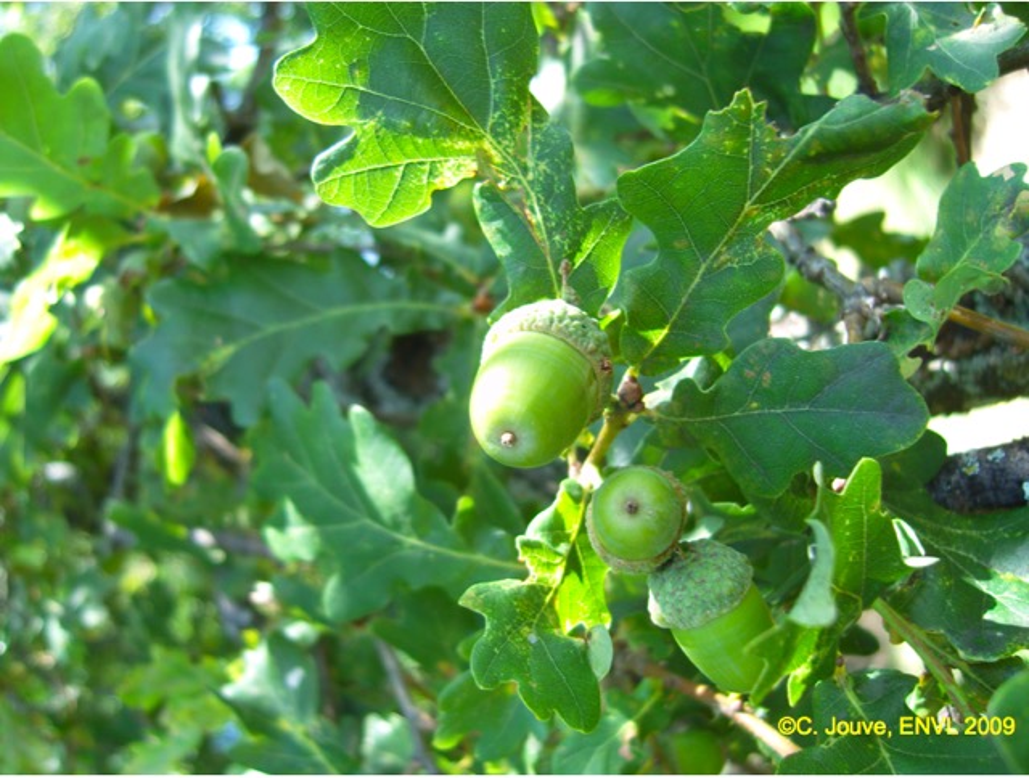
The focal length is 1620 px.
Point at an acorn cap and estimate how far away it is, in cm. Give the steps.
Position in the image: (561, 330)
Edges: (507, 312), (610, 362)
Size in the image = √((610 - 507)² + (362 - 312)²) = 114 px
True size ≈ 1.6 cm
Depth = focal length × true size / size in the image = 1620 × 1.6 / 114 = 22.7 cm
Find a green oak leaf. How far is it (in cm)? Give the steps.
Position in the image: (267, 327)
Edges: (132, 359), (454, 307)
Size in the image = √((454 - 132)² + (359 - 307)²) = 326 px
True size ≈ 6.9 cm
Depth = focal length × true size / size in the image = 1620 × 6.9 / 326 = 34.3 cm
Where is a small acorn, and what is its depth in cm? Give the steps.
Position in the image: (539, 383)
Edges: (502, 463), (574, 307)
Size in the image = √((574 - 502)² + (463 - 307)²) = 172 px
True size ≈ 2.3 cm
Depth = focal length × true size / size in the image = 1620 × 2.3 / 172 = 21.7 cm
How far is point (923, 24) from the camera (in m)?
0.252
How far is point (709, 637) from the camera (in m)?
0.223
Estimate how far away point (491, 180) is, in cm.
24.2
